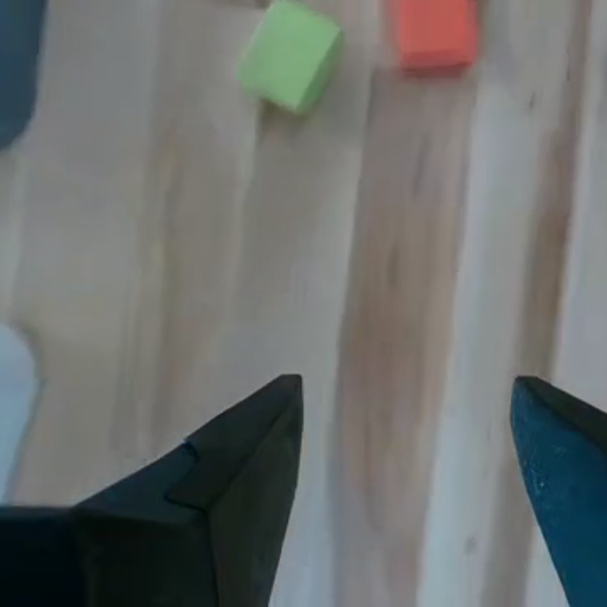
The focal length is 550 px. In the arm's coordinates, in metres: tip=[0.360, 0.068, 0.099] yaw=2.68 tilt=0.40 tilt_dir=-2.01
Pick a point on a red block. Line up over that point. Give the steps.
Red block: pixel (432, 31)
Where the gripper would land: (396, 369)
Offset right in the image: about 0.014 m
Offset up in the image: about 0.132 m
Image right, in the arm's axes = (cos(yaw), sin(yaw)) = (cos(2.68), sin(2.68)) = (-0.895, 0.445)
Image up, in the arm's axes = (-sin(yaw), cos(yaw)) = (-0.445, -0.895)
Move = offset right * image right + offset up * image up = 0.014 * (-0.895, 0.445) + 0.132 * (-0.445, -0.895) = (-0.071, -0.112) m
Target = tip + move = (0.360, 0.068) + (-0.071, -0.112) = (0.289, -0.044) m
Distance to move = sqrt((-0.071)^2 + (-0.112)^2) = 0.133 m
Lined up before the move (within 0.02 m)? 0.133 >= 0.02, so no
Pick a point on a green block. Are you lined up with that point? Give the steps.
Green block: pixel (290, 54)
Where the gripper would land: (396, 369)
Offset right in the image: about -0.040 m
Offset up in the image: about 0.121 m
Image right, in the arm's axes = (cos(yaw), sin(yaw)) = (cos(2.68), sin(2.68)) = (-0.895, 0.445)
Image up, in the arm's axes = (-sin(yaw), cos(yaw)) = (-0.445, -0.895)
Move = offset right * image right + offset up * image up = -0.040 * (-0.895, 0.445) + 0.121 * (-0.445, -0.895) = (-0.018, -0.126) m
Target = tip + move = (0.360, 0.068) + (-0.018, -0.126) = (0.342, -0.058) m
Distance to move = sqrt((-0.018)^2 + (-0.126)^2) = 0.127 m
Lined up (within 0.02 m)? 0.127 >= 0.02, so no
